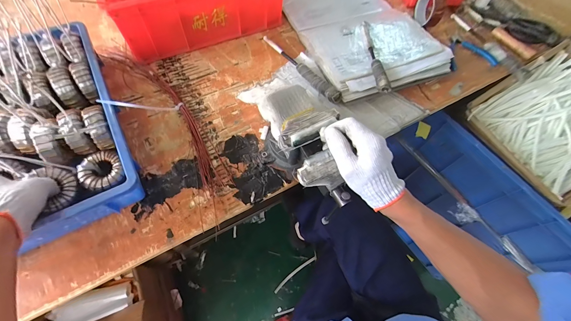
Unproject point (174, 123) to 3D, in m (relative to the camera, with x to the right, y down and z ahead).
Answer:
(-0.231, -0.076, 0.540)

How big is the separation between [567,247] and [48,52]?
1.163 metres

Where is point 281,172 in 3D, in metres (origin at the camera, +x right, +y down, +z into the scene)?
(-0.007, 0.024, 0.506)

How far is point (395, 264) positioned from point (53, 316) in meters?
0.951

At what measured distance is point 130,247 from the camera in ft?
1.398

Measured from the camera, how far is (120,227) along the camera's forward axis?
1.437 ft

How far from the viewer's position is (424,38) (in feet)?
2.204

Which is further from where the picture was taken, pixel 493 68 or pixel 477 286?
pixel 493 68

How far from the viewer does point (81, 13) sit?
680 millimetres

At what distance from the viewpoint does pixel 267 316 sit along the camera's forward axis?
1.038 meters

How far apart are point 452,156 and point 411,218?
478 millimetres

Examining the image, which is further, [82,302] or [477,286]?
[82,302]

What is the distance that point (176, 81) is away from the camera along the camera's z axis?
0.594 meters

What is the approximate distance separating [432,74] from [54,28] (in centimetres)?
82.6

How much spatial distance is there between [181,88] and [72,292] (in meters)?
0.418

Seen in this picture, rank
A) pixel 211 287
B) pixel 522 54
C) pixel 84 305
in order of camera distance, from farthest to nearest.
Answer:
pixel 211 287
pixel 84 305
pixel 522 54

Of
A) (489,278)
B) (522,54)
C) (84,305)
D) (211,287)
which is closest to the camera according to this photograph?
(489,278)

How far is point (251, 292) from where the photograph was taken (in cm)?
108.0

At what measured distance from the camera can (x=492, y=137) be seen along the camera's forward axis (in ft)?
2.146

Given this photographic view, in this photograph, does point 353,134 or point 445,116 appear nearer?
point 353,134

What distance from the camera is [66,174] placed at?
0.435 m

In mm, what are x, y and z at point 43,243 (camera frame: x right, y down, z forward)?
(-389, 134, 418)

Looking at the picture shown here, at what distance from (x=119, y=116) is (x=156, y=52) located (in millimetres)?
179
